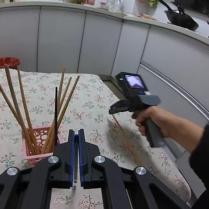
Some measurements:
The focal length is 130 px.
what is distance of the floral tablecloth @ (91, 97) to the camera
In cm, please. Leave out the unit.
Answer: 57.6
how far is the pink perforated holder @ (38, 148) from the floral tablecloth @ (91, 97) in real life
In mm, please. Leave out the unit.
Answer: 356
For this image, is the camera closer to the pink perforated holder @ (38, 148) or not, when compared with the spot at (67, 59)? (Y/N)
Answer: Y.
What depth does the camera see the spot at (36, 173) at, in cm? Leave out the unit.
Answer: 6.0
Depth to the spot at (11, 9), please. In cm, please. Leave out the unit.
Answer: 63.8
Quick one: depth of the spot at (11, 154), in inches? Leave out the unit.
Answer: 10.2
